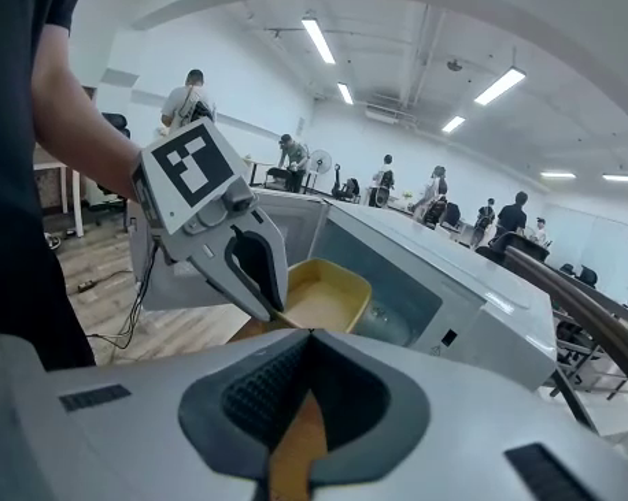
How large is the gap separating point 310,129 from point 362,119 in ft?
4.90

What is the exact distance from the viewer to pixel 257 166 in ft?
13.71

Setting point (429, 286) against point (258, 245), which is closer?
point (258, 245)

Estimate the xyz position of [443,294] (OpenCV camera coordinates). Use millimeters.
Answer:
(164, 59, 237)

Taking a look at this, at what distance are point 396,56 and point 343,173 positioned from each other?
120.66 inches

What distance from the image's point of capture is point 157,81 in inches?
65.98

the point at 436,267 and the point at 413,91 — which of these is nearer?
the point at 436,267

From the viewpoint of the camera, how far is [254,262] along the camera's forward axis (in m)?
0.23

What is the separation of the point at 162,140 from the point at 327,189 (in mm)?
5615

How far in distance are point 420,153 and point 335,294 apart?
5685mm

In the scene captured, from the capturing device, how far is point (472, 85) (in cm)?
250.2

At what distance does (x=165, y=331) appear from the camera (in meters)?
1.05

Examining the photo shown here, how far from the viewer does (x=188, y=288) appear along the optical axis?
0.35m

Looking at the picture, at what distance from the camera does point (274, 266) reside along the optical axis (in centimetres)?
22.0

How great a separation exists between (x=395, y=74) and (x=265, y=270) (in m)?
4.95

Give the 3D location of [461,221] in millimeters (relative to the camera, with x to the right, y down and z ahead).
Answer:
(3827, -700, 4649)

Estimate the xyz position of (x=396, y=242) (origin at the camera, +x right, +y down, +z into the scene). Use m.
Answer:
(0.125, -0.010, 0.299)

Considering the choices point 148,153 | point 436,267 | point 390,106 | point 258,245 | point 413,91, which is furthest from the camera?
point 390,106

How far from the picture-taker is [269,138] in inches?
166.54

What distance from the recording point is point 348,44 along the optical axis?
2.59 metres

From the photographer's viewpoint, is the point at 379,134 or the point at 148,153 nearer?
the point at 148,153

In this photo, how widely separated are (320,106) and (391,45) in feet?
10.08

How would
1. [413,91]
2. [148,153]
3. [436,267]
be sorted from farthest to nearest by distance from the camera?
[413,91]
[436,267]
[148,153]
